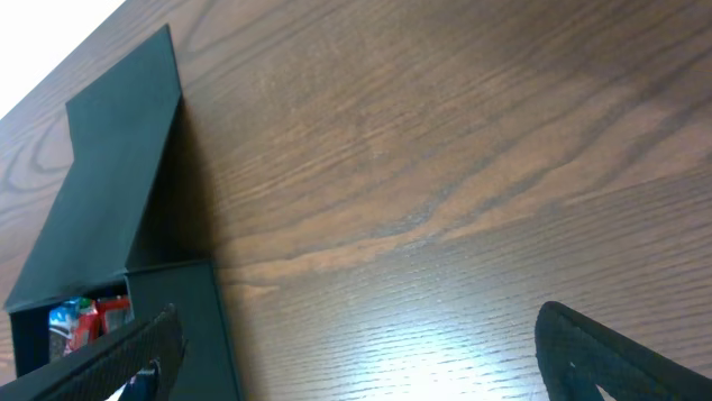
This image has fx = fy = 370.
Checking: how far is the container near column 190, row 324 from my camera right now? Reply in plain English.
11.6in.
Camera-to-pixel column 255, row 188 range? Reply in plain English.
It's about 12.3in away.
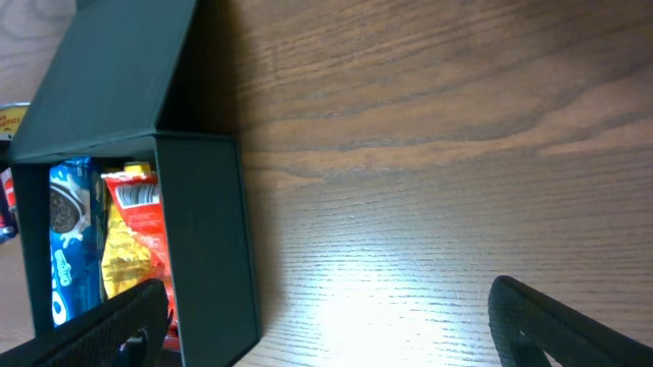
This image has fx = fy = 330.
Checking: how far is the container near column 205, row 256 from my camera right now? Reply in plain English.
9.3in.
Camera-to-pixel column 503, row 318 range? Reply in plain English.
It's about 3.3in away.
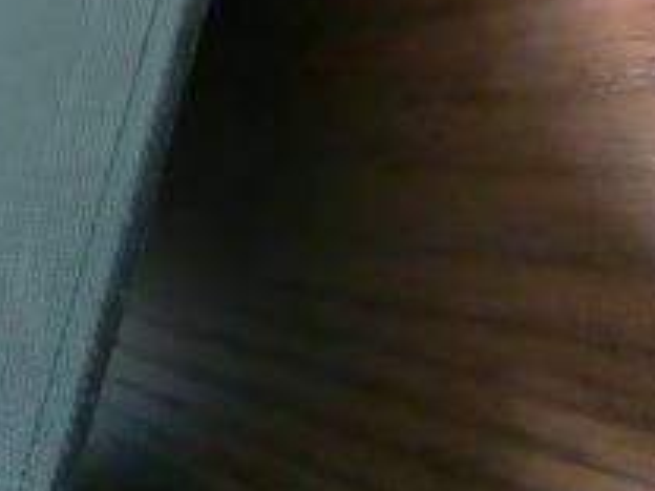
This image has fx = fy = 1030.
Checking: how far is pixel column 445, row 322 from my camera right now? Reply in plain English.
4.4in.
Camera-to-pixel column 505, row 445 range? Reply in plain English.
It's about 4.3in away.
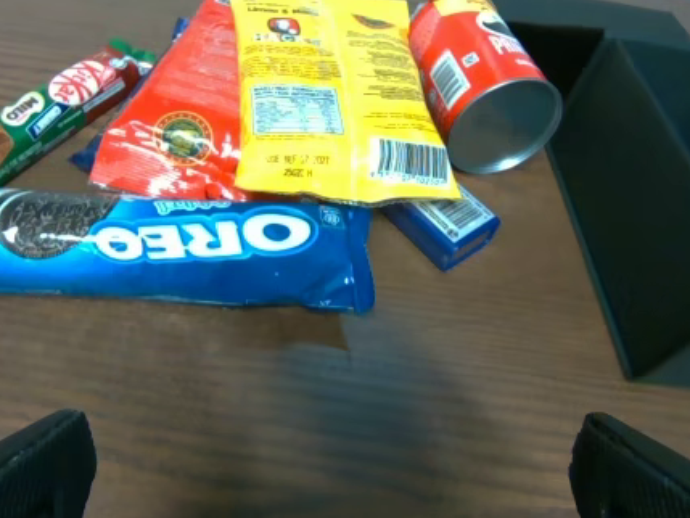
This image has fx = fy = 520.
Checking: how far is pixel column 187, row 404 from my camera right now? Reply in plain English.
8.3in.
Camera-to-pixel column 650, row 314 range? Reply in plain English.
It's about 9.7in away.
